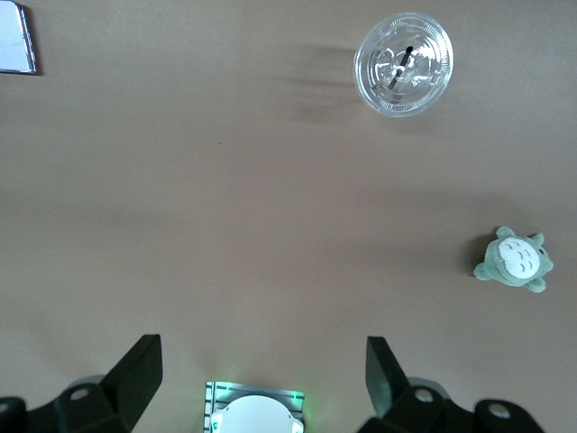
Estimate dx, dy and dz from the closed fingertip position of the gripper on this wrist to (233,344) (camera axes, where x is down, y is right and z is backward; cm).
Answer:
(17.7, -9.6, -48.9)

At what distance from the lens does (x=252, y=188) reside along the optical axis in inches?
21.57

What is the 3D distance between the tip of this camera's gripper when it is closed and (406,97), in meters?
0.301

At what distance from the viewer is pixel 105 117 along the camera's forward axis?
516 mm

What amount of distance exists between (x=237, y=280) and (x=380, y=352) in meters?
0.495

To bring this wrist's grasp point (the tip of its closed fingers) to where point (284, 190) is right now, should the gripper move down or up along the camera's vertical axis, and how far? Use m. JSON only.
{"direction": "up", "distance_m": 0.102}

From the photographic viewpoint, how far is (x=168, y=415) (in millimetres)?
722

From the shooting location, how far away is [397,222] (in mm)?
561

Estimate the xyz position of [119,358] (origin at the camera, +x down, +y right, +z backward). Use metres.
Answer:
(0.274, -0.333, -0.673)

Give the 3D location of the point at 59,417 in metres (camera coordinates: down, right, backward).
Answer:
(0.056, -0.064, -0.097)

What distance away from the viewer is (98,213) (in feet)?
1.868

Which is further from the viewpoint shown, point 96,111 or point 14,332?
point 14,332

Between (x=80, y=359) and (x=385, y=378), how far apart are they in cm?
74.9

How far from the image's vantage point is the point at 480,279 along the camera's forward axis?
1.889 ft

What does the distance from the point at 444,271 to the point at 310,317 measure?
0.243 meters

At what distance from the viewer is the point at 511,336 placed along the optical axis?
629mm

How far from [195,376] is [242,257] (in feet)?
0.932

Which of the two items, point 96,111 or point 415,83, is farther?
point 96,111

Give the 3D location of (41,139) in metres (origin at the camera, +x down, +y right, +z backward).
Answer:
(-0.121, -0.383, -0.530)

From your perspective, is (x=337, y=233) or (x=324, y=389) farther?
(x=324, y=389)

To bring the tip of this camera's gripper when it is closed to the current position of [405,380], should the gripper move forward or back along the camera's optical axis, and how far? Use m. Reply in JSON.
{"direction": "back", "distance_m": 0.048}

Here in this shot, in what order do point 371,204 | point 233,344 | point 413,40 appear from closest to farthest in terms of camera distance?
point 413,40 → point 371,204 → point 233,344

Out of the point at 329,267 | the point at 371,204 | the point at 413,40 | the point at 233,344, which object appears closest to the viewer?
the point at 413,40

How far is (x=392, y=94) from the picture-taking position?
363 mm

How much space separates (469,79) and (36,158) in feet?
2.158

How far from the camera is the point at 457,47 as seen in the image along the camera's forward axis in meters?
0.471

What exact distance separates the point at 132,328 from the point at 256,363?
0.242 m
